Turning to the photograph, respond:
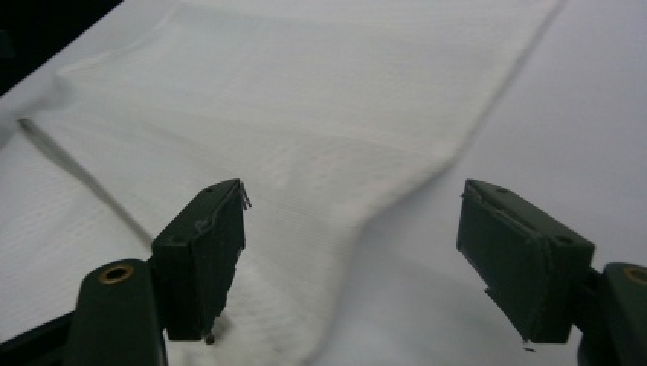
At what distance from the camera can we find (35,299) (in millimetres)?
207

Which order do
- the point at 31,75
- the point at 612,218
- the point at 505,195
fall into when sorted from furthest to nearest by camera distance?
the point at 31,75 → the point at 612,218 → the point at 505,195

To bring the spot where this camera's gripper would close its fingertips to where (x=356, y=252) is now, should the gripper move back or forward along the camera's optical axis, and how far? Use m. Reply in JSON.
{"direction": "forward", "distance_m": 0.051}

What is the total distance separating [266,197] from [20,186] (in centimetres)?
24.0

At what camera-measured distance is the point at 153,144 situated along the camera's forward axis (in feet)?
0.85

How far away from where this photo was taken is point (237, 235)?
9.4 cm

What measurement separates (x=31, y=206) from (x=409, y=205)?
0.959ft

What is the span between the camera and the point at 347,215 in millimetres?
175

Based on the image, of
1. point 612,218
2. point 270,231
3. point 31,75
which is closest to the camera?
point 612,218

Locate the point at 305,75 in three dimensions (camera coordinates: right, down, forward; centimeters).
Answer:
(-1.3, -8.1, 25.0)

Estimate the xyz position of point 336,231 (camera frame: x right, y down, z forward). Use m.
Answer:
(0.007, 0.025, 0.172)

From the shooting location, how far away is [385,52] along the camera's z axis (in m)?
0.24

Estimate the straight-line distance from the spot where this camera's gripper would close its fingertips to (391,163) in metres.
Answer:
0.08

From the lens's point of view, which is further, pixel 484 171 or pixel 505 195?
pixel 484 171

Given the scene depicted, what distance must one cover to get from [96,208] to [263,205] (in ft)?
0.45

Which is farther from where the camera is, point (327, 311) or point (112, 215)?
point (112, 215)

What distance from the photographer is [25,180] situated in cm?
28.5

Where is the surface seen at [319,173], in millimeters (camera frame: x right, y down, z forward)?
(-2, -6, 195)

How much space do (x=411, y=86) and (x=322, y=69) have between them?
7.1cm

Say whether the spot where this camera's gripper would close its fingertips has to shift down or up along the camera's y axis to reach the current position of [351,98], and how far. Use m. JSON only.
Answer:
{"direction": "up", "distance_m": 0.063}

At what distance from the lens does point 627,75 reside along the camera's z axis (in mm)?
171

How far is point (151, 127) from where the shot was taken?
27.3cm

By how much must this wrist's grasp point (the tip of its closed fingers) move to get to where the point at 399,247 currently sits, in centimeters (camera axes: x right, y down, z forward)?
(2.7, 2.5, 4.6)

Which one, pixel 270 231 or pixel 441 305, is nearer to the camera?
pixel 441 305

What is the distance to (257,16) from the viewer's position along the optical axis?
0.32 meters

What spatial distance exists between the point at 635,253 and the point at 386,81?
155 millimetres

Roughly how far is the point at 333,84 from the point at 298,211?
0.332ft
